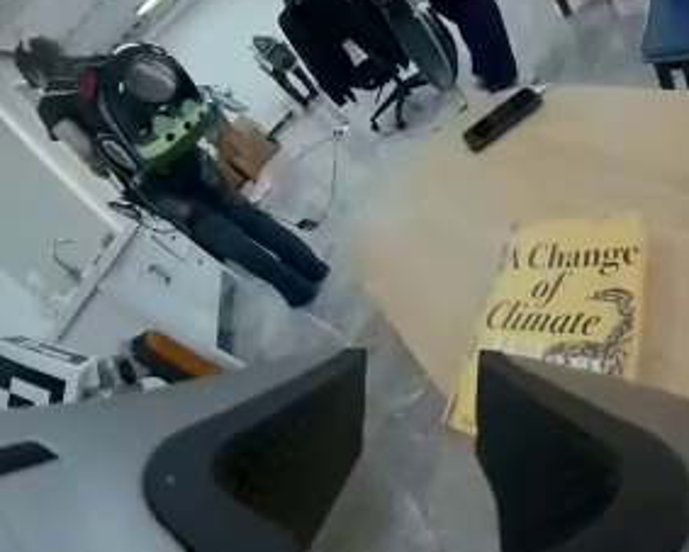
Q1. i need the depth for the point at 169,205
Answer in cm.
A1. 136.4 centimetres.

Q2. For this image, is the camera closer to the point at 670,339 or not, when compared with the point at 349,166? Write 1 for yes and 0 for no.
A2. 1

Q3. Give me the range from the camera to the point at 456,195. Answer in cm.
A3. 57.7 centimetres.

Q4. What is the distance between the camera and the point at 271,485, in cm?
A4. 8.1 centimetres.

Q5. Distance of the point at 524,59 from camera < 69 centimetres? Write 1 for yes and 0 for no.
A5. 0

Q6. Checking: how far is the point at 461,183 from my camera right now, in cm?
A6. 58.6 centimetres.

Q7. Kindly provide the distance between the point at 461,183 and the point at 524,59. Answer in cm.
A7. 161.5 centimetres.

